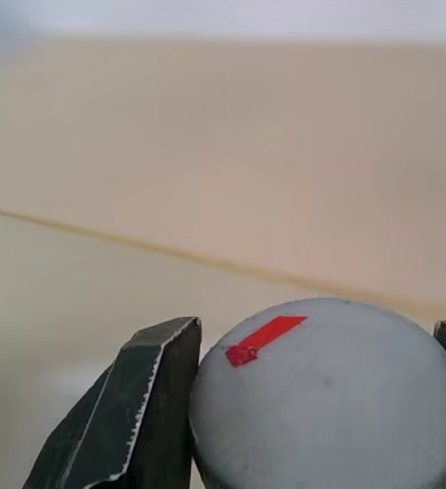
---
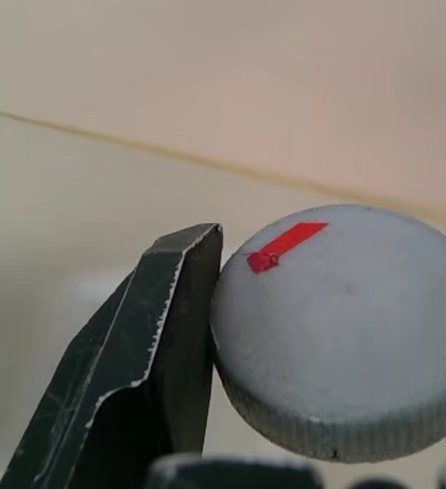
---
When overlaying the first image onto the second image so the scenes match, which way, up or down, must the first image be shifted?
up
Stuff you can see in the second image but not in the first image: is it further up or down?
down
